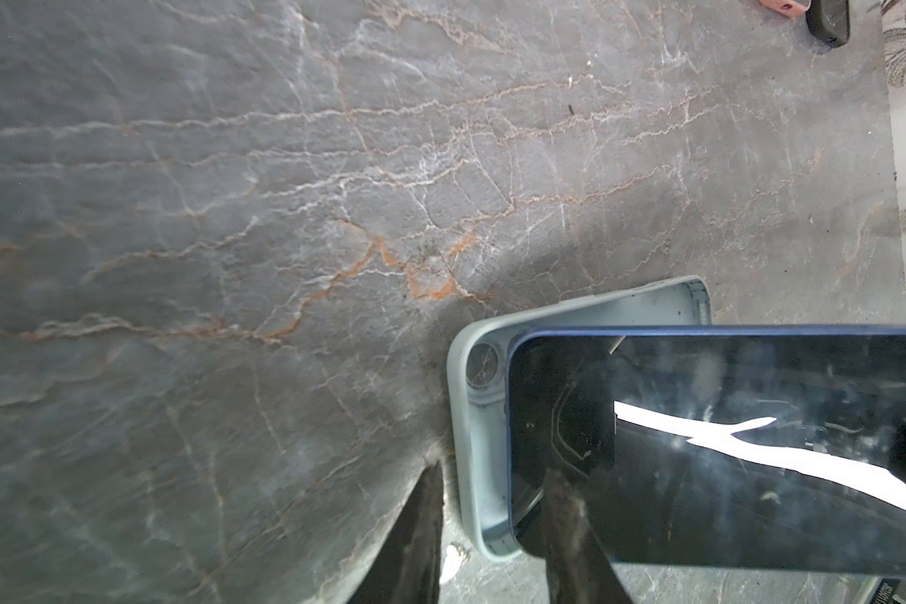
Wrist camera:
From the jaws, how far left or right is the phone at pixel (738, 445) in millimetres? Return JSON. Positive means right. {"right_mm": 77}
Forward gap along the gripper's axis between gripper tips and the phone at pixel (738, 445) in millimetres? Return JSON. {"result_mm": 15}
